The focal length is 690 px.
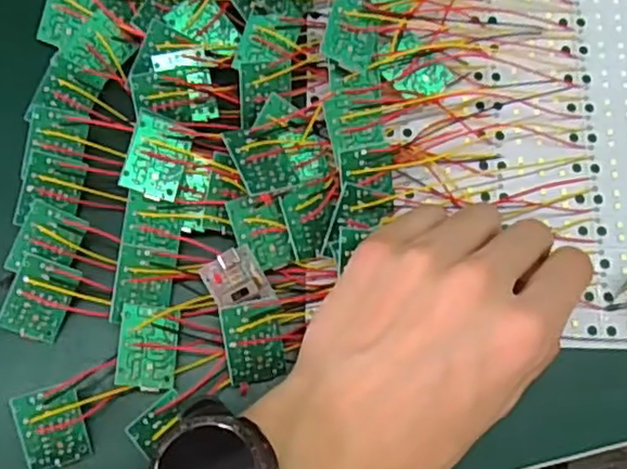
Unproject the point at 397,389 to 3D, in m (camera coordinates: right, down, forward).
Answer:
(0.030, 0.056, 0.252)

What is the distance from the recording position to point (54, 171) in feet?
1.029

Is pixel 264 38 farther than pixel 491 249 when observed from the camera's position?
Yes

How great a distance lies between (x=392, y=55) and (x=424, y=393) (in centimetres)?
17.0

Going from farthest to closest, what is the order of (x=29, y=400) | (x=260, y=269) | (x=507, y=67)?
(x=507, y=67) > (x=260, y=269) > (x=29, y=400)

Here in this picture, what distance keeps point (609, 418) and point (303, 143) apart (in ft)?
0.615

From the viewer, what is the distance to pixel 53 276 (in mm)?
301

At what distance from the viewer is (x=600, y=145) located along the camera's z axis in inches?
14.00

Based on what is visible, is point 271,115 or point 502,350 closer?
point 502,350

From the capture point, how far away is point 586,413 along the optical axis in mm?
319

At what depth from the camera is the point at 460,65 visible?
358mm

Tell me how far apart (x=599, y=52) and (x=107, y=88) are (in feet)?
0.818

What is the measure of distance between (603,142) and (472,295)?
0.153 metres

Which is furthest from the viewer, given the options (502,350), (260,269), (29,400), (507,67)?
(507,67)

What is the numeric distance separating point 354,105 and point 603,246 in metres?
0.136

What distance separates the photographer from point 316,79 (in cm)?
35.2

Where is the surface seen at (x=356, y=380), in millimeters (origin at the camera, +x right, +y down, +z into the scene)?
(16, 54, 257)

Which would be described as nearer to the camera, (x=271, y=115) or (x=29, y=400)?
(x=29, y=400)

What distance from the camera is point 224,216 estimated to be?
317mm

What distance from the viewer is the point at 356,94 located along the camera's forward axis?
336 millimetres

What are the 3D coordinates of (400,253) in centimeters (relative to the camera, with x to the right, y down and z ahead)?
(3.3, 0.7, 26.4)

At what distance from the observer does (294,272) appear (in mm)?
322

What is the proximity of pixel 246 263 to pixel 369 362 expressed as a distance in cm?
8.1
